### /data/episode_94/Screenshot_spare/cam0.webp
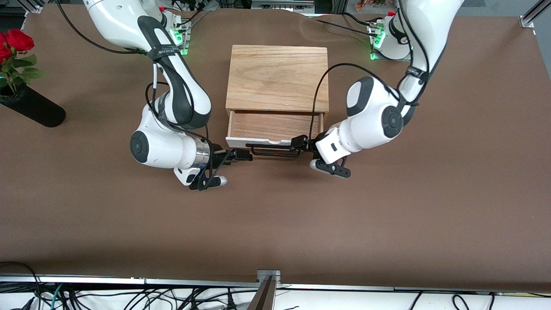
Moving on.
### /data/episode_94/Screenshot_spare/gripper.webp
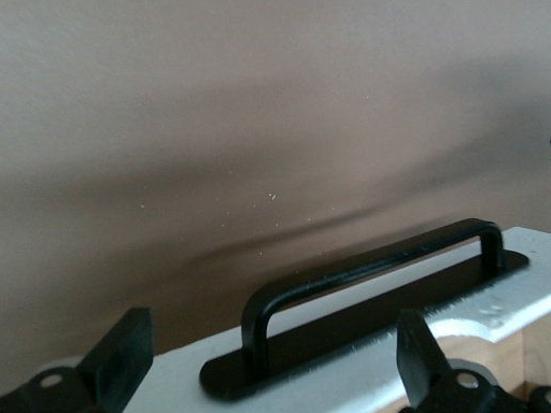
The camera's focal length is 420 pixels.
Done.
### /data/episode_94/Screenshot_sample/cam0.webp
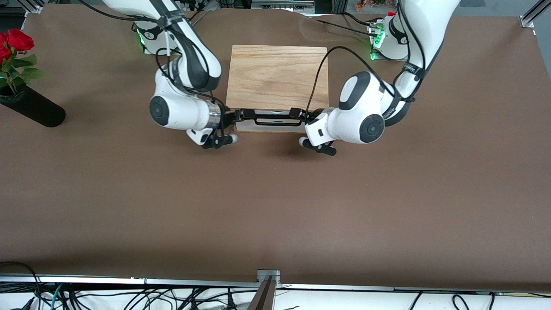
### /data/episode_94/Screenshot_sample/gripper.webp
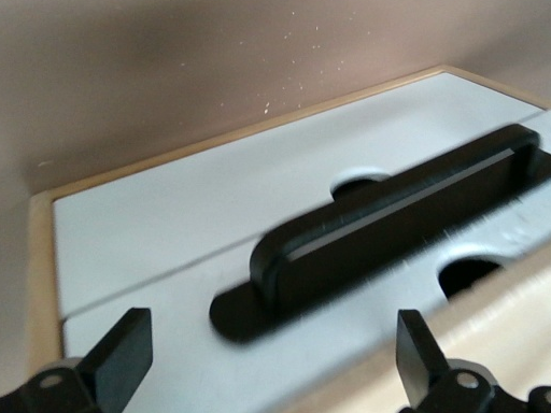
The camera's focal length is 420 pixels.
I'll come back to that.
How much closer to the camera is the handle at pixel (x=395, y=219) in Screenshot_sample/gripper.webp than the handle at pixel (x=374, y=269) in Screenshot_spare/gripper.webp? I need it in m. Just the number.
0.035
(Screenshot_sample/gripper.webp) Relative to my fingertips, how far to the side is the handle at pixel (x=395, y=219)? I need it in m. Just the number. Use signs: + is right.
0.056
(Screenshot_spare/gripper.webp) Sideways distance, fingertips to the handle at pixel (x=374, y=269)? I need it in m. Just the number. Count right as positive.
0.052
